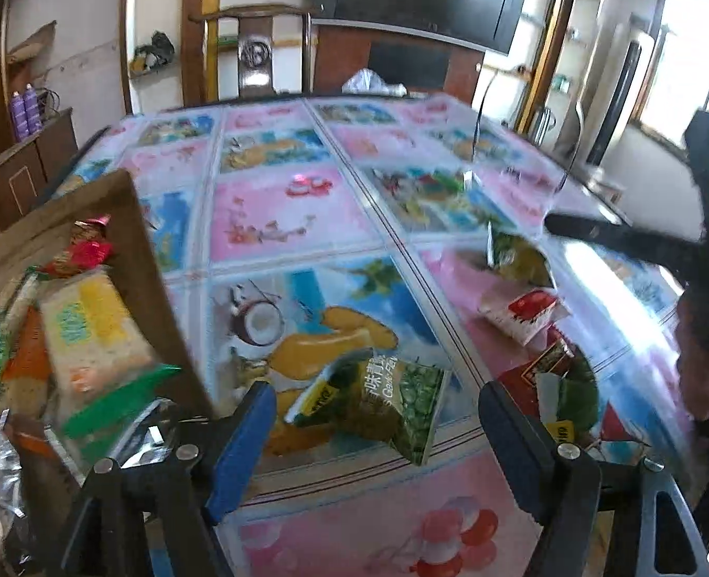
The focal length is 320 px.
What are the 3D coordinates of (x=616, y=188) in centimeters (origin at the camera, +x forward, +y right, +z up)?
(138.0, 154.2, 61.5)

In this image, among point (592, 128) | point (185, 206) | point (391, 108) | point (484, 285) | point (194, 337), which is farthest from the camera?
point (592, 128)

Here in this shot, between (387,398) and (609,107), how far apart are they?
3014 mm

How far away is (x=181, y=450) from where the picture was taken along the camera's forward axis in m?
0.07

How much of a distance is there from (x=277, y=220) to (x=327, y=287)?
8.5 cm

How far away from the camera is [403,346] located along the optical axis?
182 millimetres

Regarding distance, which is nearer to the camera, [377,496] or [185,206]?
[377,496]

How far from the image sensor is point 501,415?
85 mm

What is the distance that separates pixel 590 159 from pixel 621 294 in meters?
2.76

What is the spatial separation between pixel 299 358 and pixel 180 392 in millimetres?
68

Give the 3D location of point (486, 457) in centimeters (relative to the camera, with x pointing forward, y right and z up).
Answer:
(13.7, 6.6, -8.5)

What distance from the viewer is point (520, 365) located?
177mm

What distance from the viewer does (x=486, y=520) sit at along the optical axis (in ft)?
0.37

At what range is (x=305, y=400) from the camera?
0.437ft

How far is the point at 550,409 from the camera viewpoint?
0.13 m

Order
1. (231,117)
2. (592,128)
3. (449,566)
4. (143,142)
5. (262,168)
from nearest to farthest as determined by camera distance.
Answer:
1. (449,566)
2. (262,168)
3. (143,142)
4. (231,117)
5. (592,128)

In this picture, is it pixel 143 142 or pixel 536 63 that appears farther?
pixel 536 63

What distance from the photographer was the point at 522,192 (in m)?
0.35

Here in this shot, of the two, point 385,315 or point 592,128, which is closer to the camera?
point 385,315

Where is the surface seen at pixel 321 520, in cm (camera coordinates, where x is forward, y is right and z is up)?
(11.3, -1.6, -9.9)

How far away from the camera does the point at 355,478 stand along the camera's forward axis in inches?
5.04

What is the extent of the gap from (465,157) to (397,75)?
1479mm

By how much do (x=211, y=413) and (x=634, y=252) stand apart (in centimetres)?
23.3
